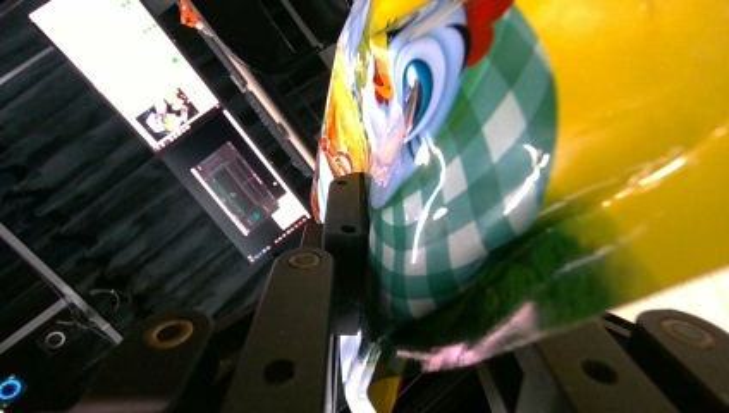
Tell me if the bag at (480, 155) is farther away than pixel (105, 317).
No

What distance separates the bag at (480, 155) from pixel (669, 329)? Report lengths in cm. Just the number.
4.4

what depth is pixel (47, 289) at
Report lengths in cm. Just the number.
205.8

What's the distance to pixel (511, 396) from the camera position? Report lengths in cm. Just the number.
6.7

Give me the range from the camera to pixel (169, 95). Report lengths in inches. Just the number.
69.4

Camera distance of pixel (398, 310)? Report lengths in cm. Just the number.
8.0

